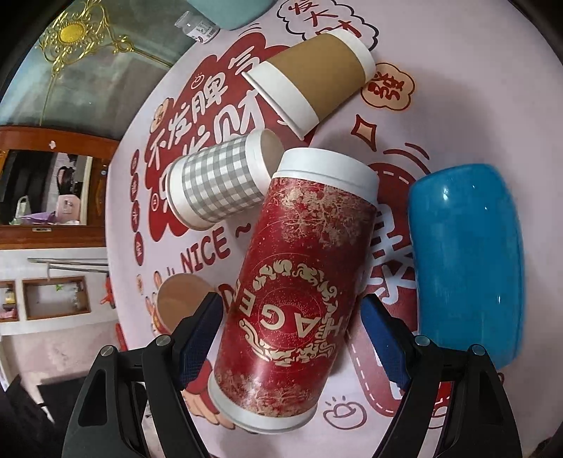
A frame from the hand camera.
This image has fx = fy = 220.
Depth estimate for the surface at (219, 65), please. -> ~23.7 centimetres
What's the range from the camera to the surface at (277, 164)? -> ~14.6 centimetres
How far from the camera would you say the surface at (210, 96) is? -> ~23.8 centimetres
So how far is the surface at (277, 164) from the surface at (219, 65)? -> ~25.8 centimetres
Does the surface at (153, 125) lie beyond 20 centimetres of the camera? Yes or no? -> Yes
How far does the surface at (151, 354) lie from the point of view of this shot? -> ~6.0 centimetres
